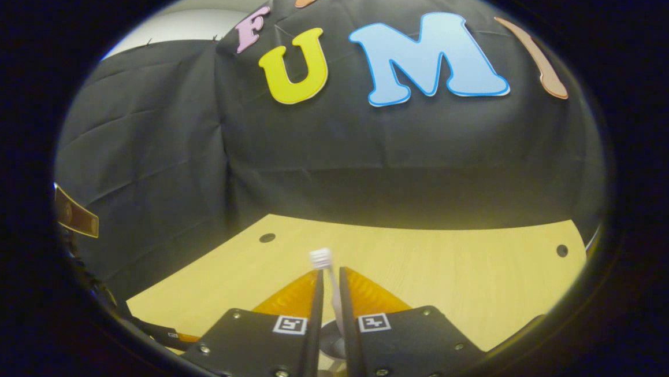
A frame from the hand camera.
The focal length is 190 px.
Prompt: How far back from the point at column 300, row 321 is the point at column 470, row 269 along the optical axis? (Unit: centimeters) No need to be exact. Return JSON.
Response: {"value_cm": 20}

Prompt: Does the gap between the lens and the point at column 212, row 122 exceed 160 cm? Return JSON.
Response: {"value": false}

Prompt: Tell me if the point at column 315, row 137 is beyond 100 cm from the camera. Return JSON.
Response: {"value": false}

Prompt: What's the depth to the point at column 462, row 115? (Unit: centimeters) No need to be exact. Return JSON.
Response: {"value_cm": 32}

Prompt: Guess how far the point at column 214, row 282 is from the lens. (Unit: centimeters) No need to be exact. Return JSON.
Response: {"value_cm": 34}

